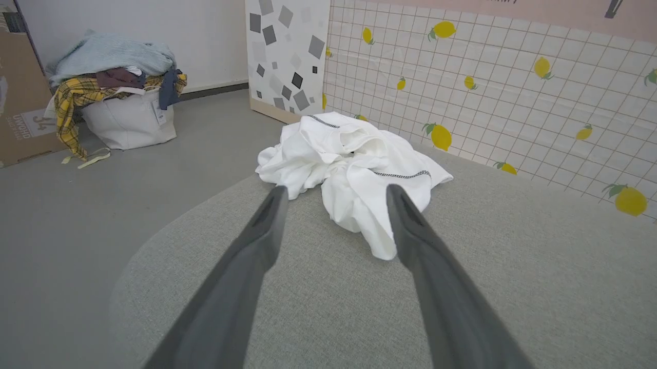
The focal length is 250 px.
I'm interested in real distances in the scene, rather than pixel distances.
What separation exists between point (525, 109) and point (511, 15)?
0.931 ft

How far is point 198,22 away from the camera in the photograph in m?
1.522

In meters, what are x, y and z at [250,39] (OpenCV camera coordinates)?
(-0.407, -0.723, 1.331)

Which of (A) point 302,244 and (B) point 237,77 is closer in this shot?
(A) point 302,244

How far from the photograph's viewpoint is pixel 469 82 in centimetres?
84.7

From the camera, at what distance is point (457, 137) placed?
3.079ft

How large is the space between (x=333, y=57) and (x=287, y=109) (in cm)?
41.3

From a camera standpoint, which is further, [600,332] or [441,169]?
[441,169]

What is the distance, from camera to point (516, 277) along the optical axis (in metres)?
0.241

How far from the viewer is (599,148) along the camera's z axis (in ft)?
2.325

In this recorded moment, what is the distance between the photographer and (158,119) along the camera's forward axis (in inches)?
44.06

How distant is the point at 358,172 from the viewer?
0.292 meters

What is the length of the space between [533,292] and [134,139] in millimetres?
1395

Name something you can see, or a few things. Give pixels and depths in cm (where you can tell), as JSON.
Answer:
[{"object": "cardboard box", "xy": [20, 118]}, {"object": "white bag", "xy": [128, 122], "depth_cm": 105.1}]

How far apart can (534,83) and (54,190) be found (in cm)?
167.6

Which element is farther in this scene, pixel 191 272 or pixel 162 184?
pixel 162 184

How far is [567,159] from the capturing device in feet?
2.511

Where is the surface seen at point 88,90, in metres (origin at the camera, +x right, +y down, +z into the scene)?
(-0.903, -0.322, 0.917)
